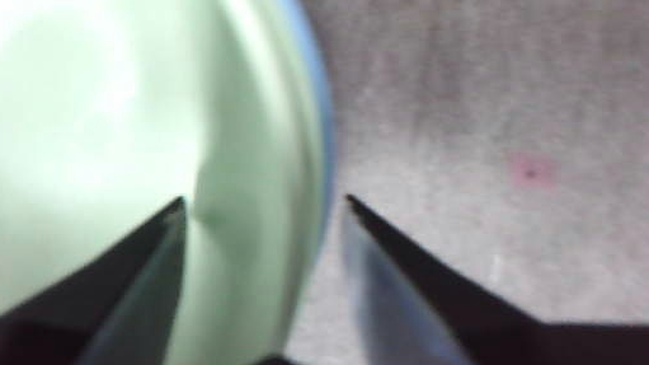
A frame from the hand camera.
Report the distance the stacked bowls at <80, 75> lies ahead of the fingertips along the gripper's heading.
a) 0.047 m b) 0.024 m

a) 0.047 m

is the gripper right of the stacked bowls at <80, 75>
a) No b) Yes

b) Yes

